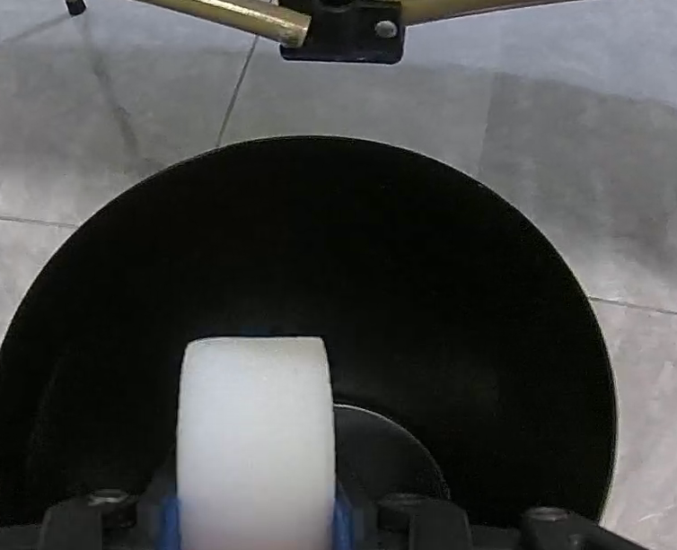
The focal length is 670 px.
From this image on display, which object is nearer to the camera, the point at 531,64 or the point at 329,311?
the point at 329,311

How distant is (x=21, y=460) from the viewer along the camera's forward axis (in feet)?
0.712

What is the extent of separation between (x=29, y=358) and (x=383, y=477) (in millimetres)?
294

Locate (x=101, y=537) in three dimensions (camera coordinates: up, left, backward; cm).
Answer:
(-3.5, 3.1, -8.0)

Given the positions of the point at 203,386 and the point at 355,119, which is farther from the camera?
the point at 355,119

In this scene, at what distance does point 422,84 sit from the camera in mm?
664

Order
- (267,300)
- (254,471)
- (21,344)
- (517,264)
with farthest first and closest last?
(267,300)
(517,264)
(21,344)
(254,471)

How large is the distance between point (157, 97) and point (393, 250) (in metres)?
0.454

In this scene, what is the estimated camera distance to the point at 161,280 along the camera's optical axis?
0.296 metres

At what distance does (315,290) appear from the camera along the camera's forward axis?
0.350m

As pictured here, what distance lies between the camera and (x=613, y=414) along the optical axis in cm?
20.0

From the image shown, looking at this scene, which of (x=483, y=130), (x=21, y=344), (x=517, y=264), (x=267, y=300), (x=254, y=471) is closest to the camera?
(x=254, y=471)

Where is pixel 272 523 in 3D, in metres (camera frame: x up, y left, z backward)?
(-0.042, 0.011, -0.107)

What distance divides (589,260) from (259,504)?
0.506 meters

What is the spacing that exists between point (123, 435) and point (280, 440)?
0.217 meters

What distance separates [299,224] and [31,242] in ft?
1.259

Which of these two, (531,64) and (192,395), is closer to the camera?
(192,395)

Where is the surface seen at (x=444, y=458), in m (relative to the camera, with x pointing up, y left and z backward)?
(-0.124, -0.074, -0.440)

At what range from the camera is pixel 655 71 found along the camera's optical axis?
0.680 meters

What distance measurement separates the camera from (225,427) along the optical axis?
4.42 inches

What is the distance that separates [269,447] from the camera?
0.111 m

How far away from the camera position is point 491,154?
0.615m

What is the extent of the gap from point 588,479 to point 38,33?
804 millimetres
